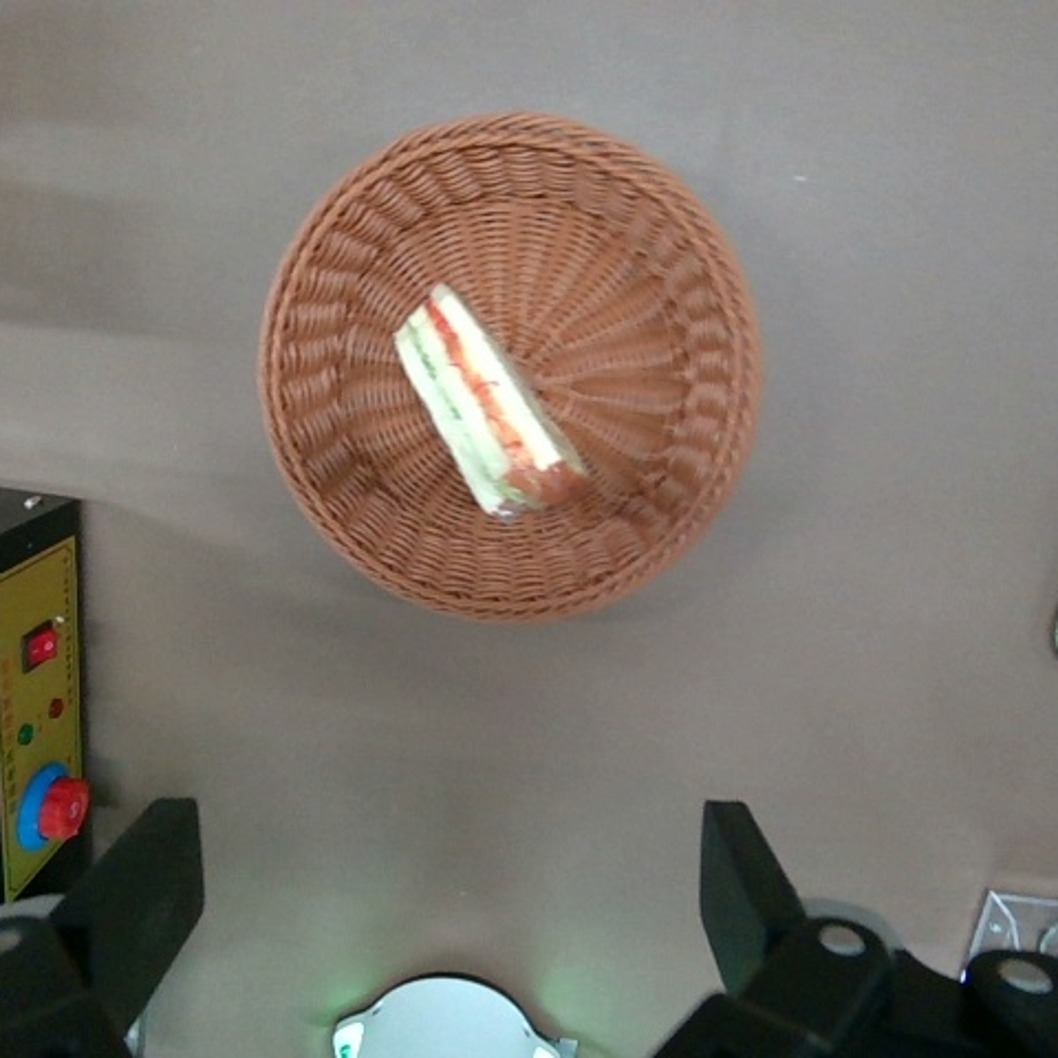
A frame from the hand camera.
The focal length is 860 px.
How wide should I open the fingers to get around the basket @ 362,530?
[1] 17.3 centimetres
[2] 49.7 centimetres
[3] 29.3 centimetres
3
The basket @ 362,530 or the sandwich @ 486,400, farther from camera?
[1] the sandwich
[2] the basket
2
